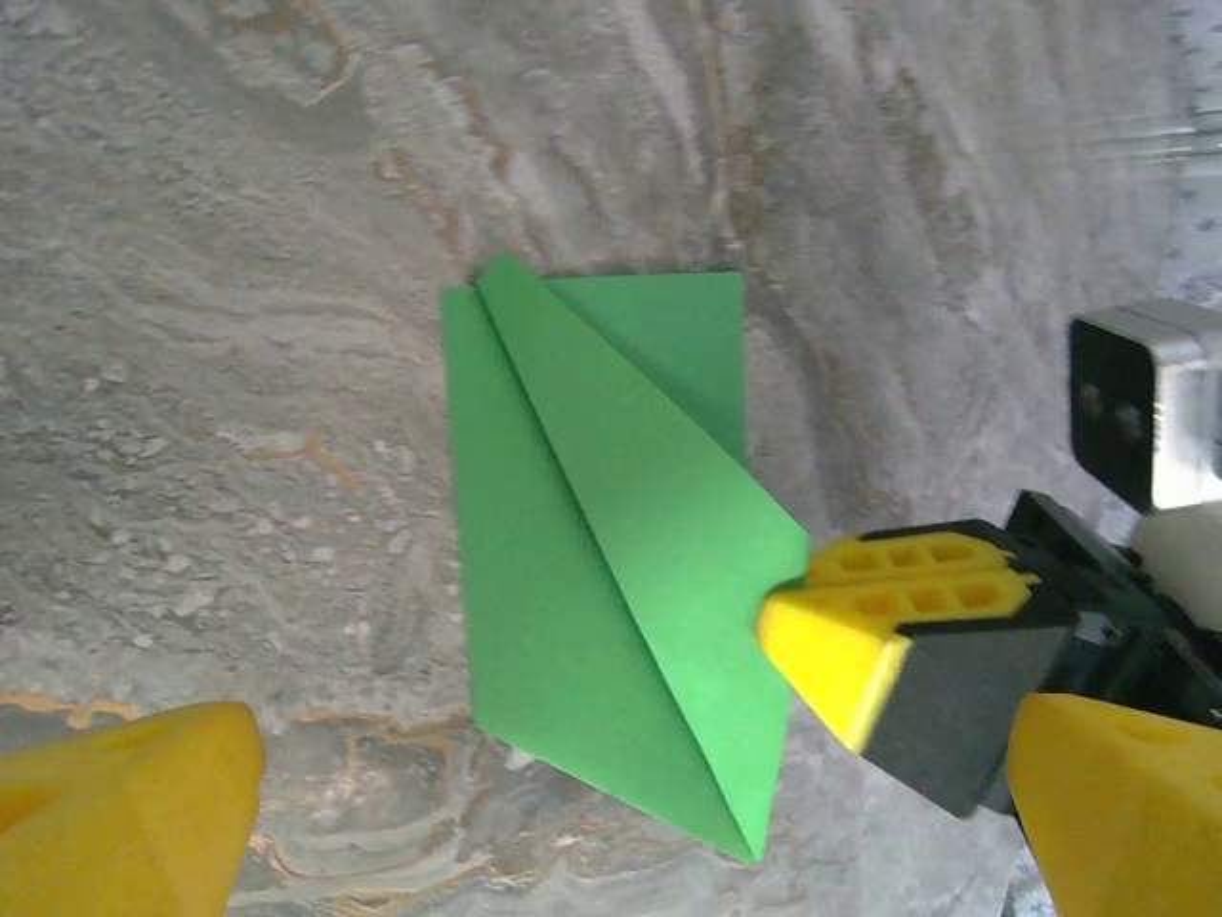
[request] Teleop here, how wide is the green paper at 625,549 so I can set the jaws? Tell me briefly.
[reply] Looks like 86 millimeters.
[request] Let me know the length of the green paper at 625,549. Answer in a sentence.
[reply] I'd put the green paper at 625,549 at 138 millimeters.
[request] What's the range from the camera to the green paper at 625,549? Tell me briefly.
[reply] Looks like 180 millimeters.
